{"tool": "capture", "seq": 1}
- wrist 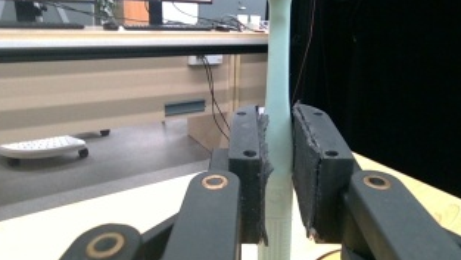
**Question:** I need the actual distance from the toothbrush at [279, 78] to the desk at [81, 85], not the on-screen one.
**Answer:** Estimated: 1.4 m.

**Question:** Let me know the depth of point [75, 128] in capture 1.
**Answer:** Estimated at 1.4 m.

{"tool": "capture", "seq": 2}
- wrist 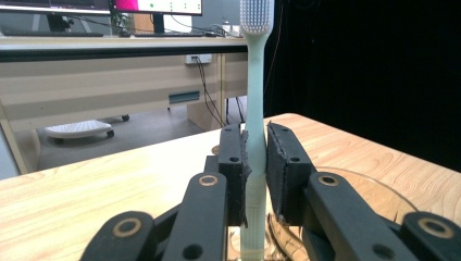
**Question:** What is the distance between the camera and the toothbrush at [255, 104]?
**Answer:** Its depth is about 0.1 m.

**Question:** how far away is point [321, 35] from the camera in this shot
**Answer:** About 1.3 m.

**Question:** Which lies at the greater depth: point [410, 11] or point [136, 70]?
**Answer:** It's point [136, 70].

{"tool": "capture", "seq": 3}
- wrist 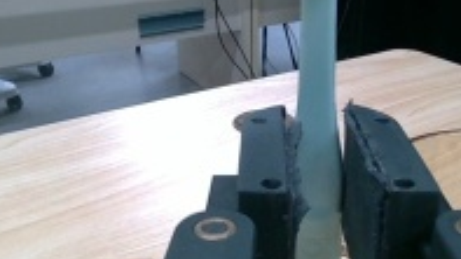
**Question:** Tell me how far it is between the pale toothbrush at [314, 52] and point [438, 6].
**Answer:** Best guess: 1.5 m.

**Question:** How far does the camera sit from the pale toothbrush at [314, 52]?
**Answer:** Its depth is about 0.1 m.

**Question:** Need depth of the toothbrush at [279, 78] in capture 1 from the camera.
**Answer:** I'd say 0.1 m.

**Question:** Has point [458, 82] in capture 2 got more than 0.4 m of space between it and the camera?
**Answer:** Yep.

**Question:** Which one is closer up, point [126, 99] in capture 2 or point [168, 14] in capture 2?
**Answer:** Point [126, 99] in capture 2 is closer to the camera.

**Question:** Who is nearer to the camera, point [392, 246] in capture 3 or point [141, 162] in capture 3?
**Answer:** Point [392, 246] in capture 3 is nearer the lens.

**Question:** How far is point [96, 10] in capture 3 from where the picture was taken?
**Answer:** Somewhere near 1.4 m.

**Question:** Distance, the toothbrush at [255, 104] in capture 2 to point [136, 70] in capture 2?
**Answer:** The distance is about 1.4 m.

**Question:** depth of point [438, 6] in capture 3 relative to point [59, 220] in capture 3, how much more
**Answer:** About 1.1 m further away.

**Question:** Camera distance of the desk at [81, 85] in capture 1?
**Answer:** Maybe 1.3 m.

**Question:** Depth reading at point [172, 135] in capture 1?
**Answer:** Close to 2.2 m.

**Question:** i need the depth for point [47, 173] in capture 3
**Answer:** It's 0.3 m away.

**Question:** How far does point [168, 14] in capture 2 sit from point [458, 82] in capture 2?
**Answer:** They're about 1.6 m apart.

